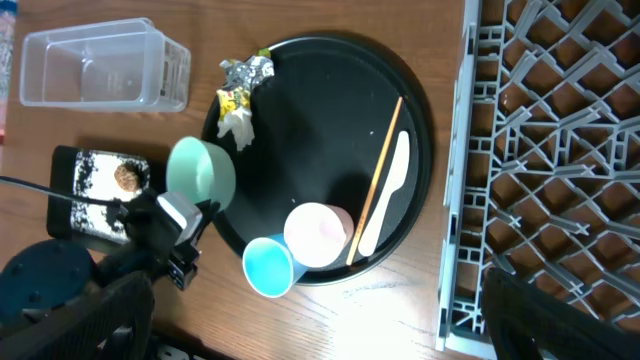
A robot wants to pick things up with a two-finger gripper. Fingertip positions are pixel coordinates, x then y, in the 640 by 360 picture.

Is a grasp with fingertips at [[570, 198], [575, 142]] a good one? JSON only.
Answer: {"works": true}

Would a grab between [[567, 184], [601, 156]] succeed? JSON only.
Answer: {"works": false, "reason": "slips"}

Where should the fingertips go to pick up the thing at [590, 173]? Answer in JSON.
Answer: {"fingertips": [[582, 186], [583, 153]]}

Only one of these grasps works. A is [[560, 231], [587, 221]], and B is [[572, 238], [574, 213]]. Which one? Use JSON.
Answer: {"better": "B", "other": "slips"}

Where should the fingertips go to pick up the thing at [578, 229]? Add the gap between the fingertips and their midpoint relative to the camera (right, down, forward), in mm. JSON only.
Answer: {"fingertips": [[569, 242], [576, 210]], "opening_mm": 36, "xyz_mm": [287, 54, 360]}

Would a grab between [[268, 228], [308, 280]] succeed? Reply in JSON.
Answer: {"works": true}

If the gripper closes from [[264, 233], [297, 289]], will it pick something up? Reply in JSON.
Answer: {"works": true}

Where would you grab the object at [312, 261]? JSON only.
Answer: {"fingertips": [[282, 221], [316, 274]]}

